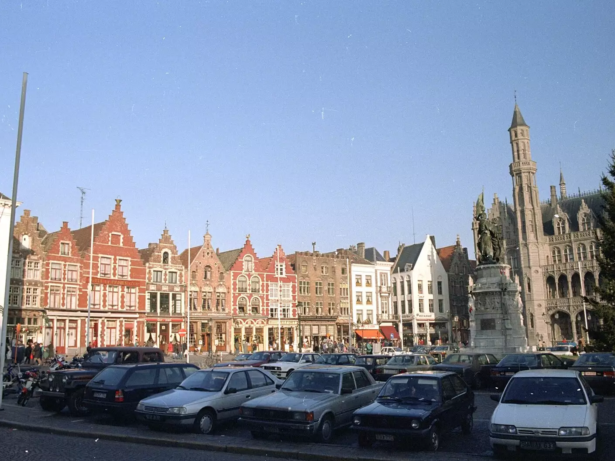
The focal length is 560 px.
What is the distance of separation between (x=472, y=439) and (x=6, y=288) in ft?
47.0

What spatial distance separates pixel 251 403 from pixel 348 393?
7.67 ft

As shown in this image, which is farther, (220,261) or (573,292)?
(573,292)

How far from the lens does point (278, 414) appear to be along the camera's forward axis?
40.1 feet

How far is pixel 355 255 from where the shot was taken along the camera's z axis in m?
78.5

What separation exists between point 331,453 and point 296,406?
156 cm

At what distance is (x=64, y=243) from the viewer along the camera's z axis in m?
51.8

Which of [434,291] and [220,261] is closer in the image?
[220,261]

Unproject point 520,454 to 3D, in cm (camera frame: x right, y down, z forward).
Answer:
(382, 401, 1013)

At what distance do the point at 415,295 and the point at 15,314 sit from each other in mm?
49919

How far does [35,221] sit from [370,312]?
4408cm

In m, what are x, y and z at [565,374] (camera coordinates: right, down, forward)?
(5.33, 2.98, 11.73)

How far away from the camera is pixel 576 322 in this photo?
7484cm

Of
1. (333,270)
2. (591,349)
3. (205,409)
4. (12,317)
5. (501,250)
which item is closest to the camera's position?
(205,409)

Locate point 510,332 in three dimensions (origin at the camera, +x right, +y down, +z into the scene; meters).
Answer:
(11.76, 5.96, 32.87)

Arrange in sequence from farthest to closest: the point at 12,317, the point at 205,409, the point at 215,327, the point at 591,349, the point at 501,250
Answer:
the point at 215,327 → the point at 12,317 → the point at 501,250 → the point at 591,349 → the point at 205,409

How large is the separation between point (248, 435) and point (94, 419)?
207 inches

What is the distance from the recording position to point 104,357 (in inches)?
753

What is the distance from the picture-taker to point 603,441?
39.4 ft

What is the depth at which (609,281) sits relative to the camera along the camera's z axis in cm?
2837

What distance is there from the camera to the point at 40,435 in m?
13.8

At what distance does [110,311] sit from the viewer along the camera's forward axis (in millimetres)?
53170
